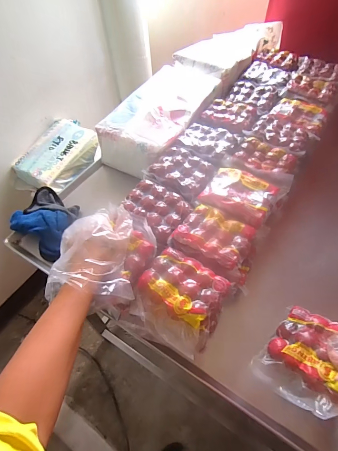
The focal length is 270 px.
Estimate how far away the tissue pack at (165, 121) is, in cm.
71.1
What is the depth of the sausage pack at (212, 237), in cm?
46.4
